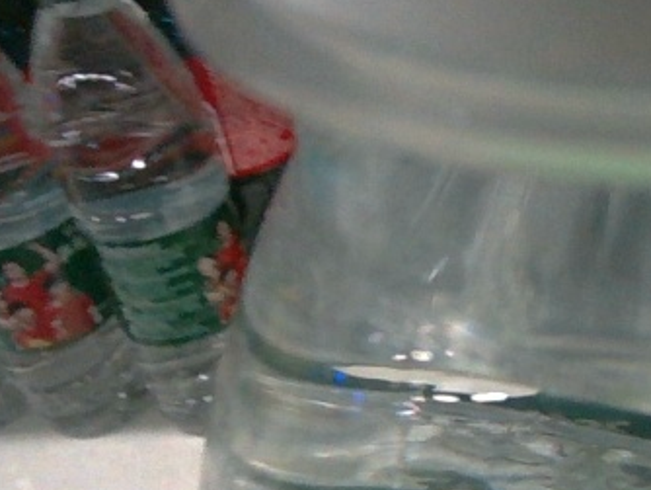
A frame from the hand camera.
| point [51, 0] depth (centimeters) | 30 |
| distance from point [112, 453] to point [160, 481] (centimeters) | 4 |
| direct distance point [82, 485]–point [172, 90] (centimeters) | 19 |
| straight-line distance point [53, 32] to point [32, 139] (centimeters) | 5 |
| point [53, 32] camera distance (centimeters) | 30 |
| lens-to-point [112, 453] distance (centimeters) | 39 |
